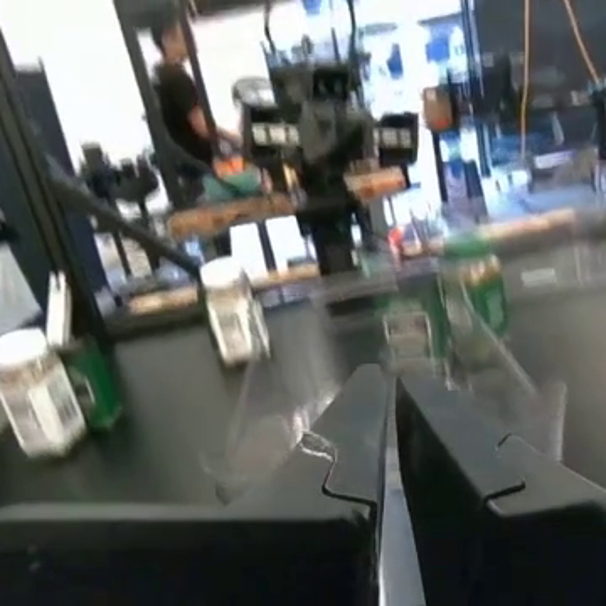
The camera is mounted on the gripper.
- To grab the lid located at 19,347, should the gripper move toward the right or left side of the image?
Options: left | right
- left
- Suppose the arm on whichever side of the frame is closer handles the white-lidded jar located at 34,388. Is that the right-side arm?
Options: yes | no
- no
